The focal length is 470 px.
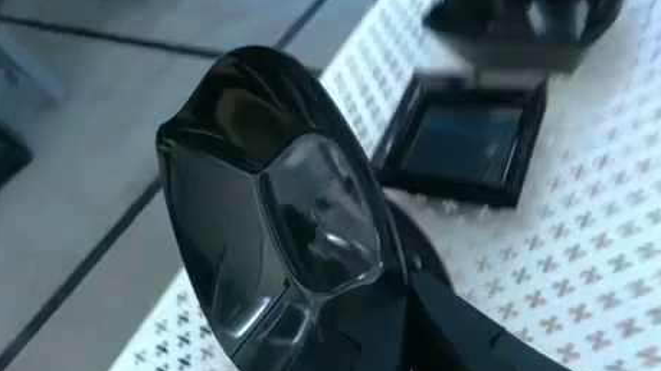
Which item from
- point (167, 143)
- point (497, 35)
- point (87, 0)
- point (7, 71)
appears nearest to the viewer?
point (167, 143)

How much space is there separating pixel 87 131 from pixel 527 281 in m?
2.500

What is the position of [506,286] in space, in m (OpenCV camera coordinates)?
(0.069, 0.040, 0.176)

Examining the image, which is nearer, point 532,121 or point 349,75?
point 532,121

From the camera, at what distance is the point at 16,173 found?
2.304m

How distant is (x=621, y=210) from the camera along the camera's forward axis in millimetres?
178

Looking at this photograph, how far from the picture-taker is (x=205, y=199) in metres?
0.142

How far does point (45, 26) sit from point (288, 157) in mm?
3970

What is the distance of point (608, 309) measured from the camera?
157 mm

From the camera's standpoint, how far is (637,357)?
14.4cm

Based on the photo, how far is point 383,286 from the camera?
9.5cm

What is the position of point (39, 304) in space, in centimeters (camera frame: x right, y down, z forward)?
(-103.4, 42.6, 170.5)

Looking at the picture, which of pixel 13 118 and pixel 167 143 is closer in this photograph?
pixel 167 143

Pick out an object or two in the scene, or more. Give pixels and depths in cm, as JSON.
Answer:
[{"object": "glossy black mini shaped plate", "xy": [272, 232], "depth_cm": 13.0}, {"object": "square plate", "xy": [467, 144], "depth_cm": 20.1}]

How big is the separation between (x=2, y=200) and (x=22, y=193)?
10.3cm

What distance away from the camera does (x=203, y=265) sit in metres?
0.147

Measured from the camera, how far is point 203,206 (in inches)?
5.63

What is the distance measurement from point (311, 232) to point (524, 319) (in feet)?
0.312
